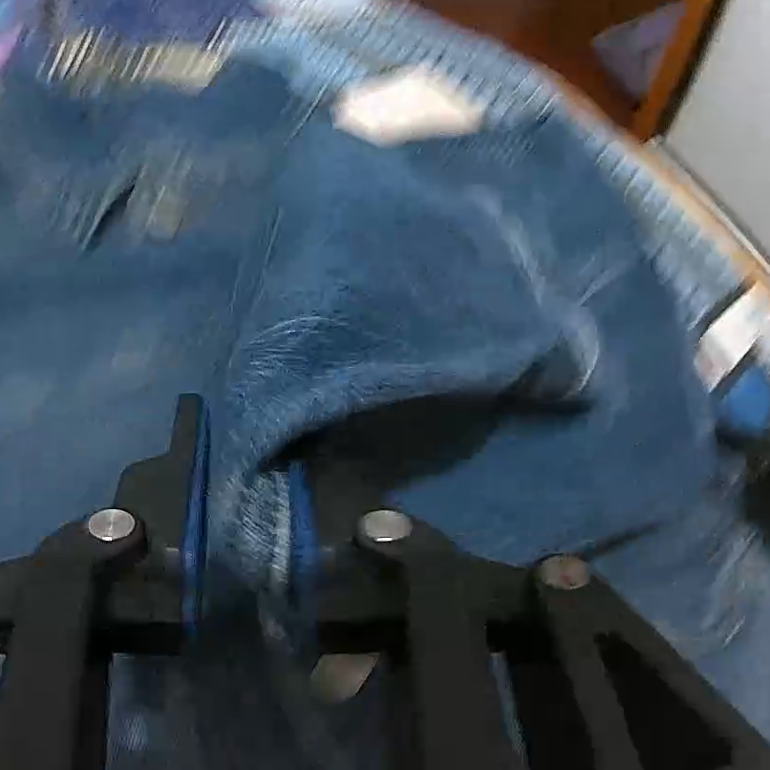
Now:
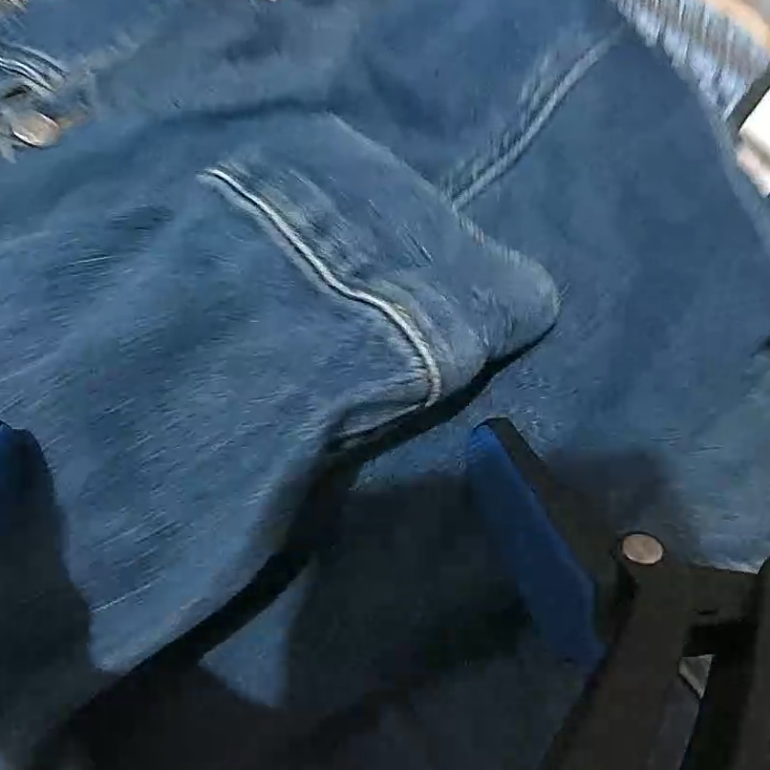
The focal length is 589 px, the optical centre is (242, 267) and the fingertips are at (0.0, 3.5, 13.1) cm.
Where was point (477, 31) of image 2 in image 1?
[539, 233]
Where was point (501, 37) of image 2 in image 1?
[555, 243]
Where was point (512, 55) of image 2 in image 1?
[561, 260]
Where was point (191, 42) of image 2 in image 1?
[303, 176]
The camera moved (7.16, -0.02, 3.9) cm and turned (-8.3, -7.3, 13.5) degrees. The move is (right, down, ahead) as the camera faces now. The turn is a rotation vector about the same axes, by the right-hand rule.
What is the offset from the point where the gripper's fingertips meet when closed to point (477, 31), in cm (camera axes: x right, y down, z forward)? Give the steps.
In image 1: (539, 233)
Lens distortion: significant, but it mostly cancels in the depth
With the camera's turn undone = (539, 233) rotated by (8.3, 7.3, -13.5) degrees = (621, 55)
Shift in x = 621 - 477 = 144 px
Pixels from centre = 621 - 242 = 379 px
Depth = (focal length * move right - pixels from centre * move ahead) / shift = (589 * 7.16 - 379 * 3.9) / 144 = (4217.24 - 1478.1) / 144 = 2739.14 / 144 = 19.0 cm
Right of the camera: about 8.5 cm
Down from the camera: about -8.6 cm
Offset = (right, down, depth) - fingertips = (8.5, -8.6, 19.0) - (0.0, 3.5, 13.1) = (8.5, -12.1, 5.9) cm
Would the fingertips close on that exact spot? no
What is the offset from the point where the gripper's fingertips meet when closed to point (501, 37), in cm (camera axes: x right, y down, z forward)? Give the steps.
In image 1: (555, 243)
Lens distortion: too large to triangulate
Estimated depth: about 18.0 cm
Right of the camera: about 9.0 cm
Down from the camera: about -8.0 cm
Offset = (right, down, depth) - fingertips = (9.0, -8.0, 18.0) - (0.0, 3.5, 13.1) = (9.0, -11.5, 4.9) cm
Would the fingertips close on that exact spot? no
